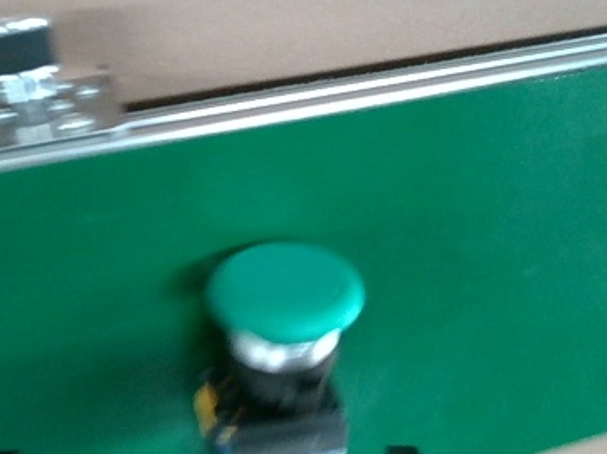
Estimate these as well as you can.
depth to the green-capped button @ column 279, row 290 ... 17.1 centimetres
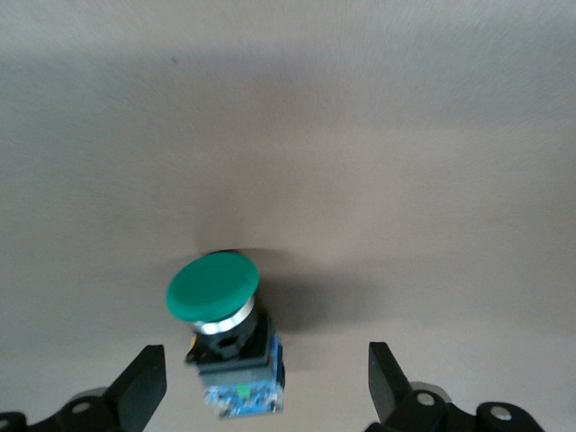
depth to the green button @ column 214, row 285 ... 14.4 centimetres
